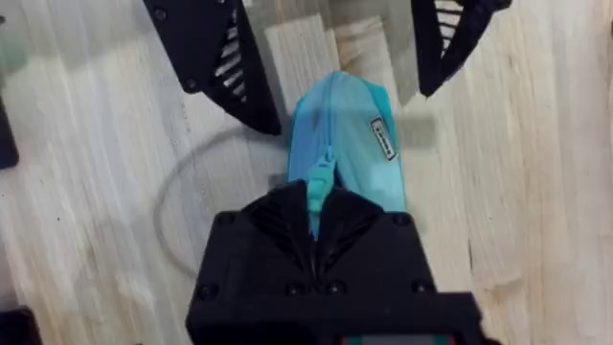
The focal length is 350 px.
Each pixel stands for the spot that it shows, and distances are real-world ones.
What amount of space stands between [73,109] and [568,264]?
46.6 centimetres

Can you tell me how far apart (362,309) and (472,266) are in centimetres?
25.1

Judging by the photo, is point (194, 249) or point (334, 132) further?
point (194, 249)

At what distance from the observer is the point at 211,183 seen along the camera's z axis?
0.309m

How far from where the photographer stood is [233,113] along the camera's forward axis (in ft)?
0.681

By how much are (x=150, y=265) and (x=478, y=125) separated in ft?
1.048

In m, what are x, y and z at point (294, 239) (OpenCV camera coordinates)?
(-0.007, 0.032, 0.158)

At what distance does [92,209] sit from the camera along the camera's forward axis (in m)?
0.310

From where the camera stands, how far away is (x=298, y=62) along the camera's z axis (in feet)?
0.975

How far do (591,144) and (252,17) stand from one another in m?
0.318

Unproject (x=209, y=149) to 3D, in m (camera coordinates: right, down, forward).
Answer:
(-0.089, -0.015, 0.305)

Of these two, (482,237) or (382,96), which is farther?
(482,237)

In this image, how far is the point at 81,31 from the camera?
290 millimetres

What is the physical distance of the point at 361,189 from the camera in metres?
0.223

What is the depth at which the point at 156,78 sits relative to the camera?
11.66 inches

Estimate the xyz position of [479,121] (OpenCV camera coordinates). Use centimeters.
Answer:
(14.8, -4.1, 30.7)

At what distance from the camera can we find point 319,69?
29.8 cm

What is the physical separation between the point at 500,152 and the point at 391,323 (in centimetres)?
25.3

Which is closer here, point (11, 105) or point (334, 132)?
point (334, 132)

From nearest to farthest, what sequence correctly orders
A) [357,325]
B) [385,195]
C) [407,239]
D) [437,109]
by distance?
[357,325] < [407,239] < [385,195] < [437,109]

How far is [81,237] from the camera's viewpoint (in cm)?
31.3

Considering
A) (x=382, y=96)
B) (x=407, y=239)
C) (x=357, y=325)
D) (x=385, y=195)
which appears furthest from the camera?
(x=382, y=96)

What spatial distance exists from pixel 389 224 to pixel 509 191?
0.215 m
